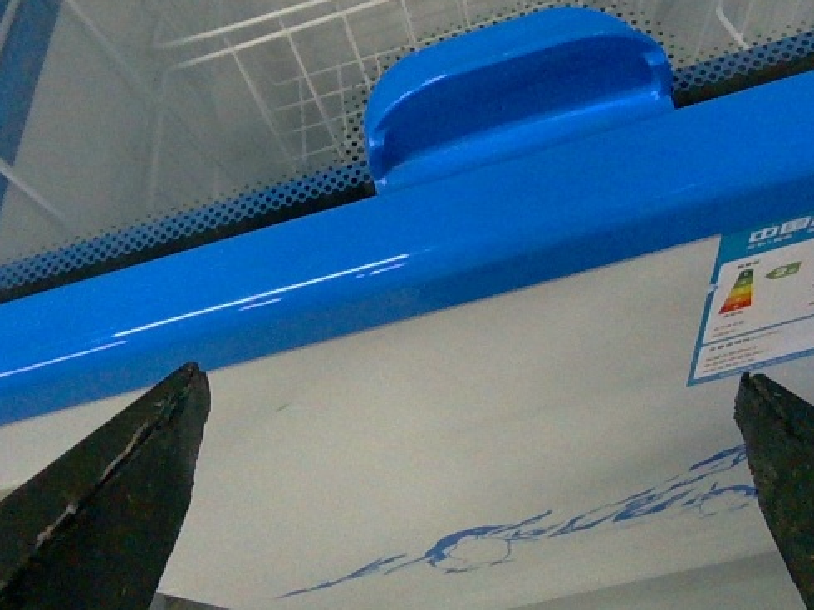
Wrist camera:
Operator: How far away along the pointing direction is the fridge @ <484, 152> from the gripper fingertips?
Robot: 84 mm
